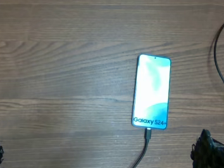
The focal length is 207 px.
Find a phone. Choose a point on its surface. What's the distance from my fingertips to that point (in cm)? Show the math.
Where the fingertips would meet: at (99, 146), depth ≈ 9.5 cm
Phone: at (152, 91), depth ≈ 44.5 cm
Forward = object depth - fingertip depth = 44.5 - 9.5 = 35.0 cm
Right of the fingertips ≈ 11.1 cm
Down from the fingertips ≈ 0.6 cm
Distance = √(forward² + right² + down²) = √(35.0² + 11.1² + 0.6²) = 36.7 cm
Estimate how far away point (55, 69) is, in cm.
44.0
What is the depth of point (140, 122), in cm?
43.0
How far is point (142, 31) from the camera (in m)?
0.48
